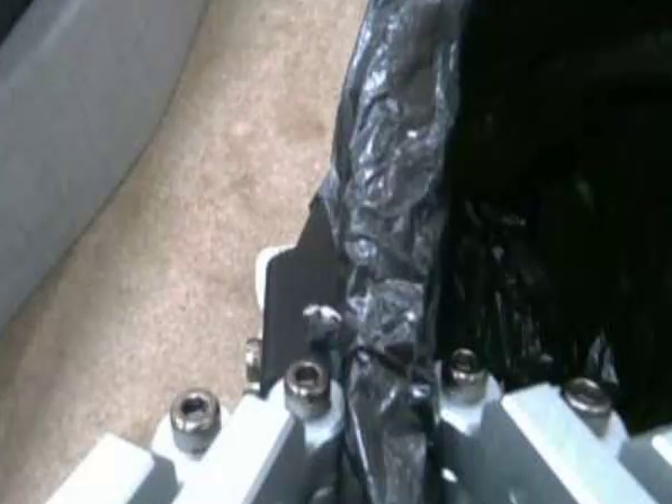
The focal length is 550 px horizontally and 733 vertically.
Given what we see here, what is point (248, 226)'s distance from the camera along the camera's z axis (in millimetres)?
533

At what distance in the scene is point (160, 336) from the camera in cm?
48.2

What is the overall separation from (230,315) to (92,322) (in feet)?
0.439

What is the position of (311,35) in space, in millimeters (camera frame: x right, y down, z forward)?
(-31, -197, 665)

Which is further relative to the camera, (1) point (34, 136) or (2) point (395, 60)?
(1) point (34, 136)

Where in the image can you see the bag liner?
[400, 127]

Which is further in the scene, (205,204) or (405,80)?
(205,204)

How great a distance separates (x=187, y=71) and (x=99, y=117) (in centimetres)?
16.3

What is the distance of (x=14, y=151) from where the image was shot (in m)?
0.436

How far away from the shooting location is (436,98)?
0.116m

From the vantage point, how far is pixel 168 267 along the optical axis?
1.702 ft

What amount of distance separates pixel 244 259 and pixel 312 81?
19.5 cm

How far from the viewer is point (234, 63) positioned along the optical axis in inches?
25.76

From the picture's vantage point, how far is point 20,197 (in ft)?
1.501

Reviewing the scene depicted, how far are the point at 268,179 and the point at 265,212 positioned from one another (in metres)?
0.034

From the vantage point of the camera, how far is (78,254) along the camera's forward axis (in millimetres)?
534

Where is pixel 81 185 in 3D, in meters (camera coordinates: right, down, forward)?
(-0.254, -0.050, 0.521)

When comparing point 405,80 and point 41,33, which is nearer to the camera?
point 405,80
